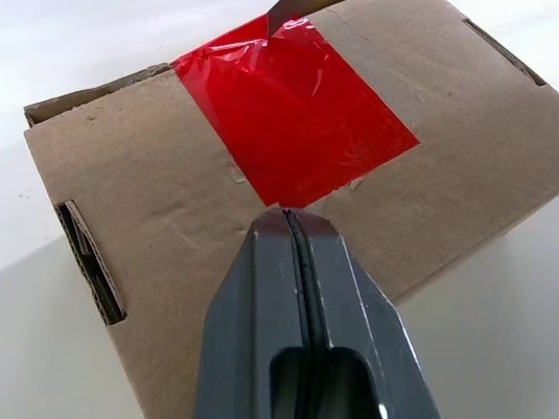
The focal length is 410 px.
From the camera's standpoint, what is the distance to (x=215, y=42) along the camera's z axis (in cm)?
12.7

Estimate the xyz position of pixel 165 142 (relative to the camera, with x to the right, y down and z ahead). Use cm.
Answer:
(-3.4, -2.0, 12.0)

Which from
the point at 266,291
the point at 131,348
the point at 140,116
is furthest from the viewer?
the point at 140,116

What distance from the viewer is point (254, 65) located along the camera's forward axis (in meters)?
0.124

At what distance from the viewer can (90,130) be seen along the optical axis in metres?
0.121

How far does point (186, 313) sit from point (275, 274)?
0.038m

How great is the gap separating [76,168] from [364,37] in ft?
0.336

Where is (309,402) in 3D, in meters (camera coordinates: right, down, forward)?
(0.005, 0.029, 0.063)

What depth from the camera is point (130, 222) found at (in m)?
0.100

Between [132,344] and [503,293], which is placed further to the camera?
[503,293]

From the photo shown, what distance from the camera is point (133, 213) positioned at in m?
0.101

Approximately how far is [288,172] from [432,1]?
0.271 feet

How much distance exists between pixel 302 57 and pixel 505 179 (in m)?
0.071

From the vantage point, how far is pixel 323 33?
0.457ft

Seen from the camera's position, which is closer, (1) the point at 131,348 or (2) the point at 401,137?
(1) the point at 131,348

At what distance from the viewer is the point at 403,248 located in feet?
0.339

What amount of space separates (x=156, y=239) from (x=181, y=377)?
32 mm

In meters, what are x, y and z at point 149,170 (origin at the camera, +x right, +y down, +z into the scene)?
(-0.035, -0.010, 0.110)

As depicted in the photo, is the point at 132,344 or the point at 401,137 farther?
the point at 401,137

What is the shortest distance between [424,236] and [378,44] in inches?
2.84

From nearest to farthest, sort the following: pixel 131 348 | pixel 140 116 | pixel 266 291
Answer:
pixel 266 291 < pixel 131 348 < pixel 140 116

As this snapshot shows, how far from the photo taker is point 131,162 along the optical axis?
0.110 meters

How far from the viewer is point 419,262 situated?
0.329 feet
